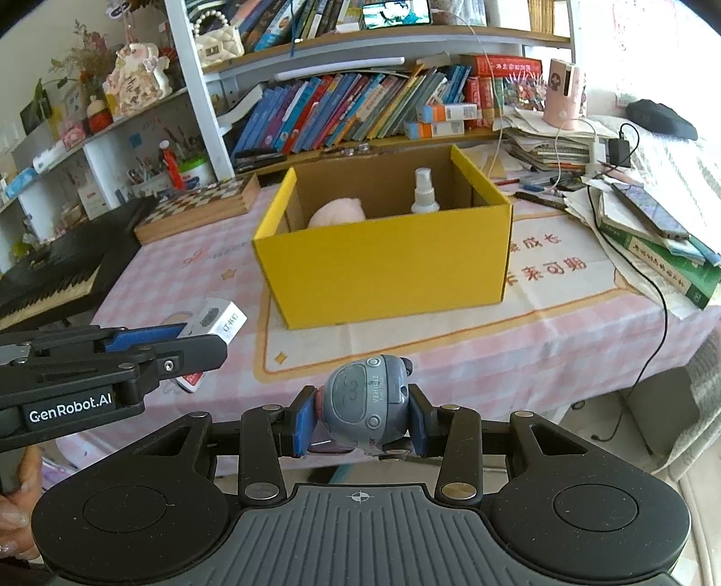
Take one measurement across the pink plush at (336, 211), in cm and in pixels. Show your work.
True size ~ 6.2 cm
Opposite edges: (314, 214), (362, 208)
Apparent size = sqrt((362 - 314)**2 + (214 - 208)**2) = 48 px
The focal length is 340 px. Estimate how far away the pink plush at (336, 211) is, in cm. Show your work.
Depth = focal length * true size / apparent size = 340 * 6.2 / 48 = 43.9 cm
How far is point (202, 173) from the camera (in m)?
0.772
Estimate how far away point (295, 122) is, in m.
0.734
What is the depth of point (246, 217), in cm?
62.8
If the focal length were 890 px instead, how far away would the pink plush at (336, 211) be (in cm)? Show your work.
Depth = focal length * true size / apparent size = 890 * 6.2 / 48 = 115.0 cm
